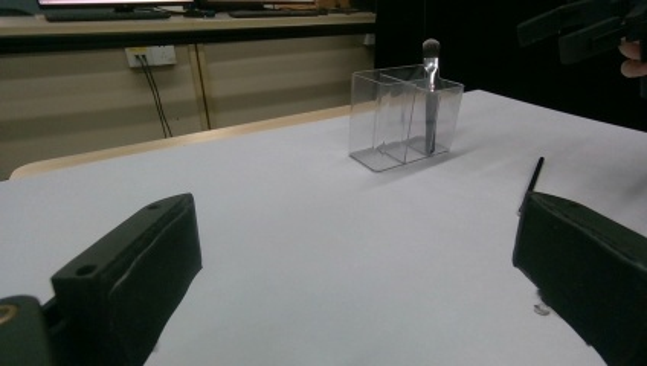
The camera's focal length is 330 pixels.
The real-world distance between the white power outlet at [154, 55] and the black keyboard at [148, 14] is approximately 11 inches.
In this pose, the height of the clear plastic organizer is 4 inches.
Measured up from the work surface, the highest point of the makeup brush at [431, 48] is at 5 inches.
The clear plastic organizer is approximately 5 inches in width.
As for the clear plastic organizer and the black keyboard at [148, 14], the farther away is the black keyboard.
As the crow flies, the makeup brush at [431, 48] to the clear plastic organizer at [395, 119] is 5 inches.
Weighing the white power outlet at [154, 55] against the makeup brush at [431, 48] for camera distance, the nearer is the makeup brush.
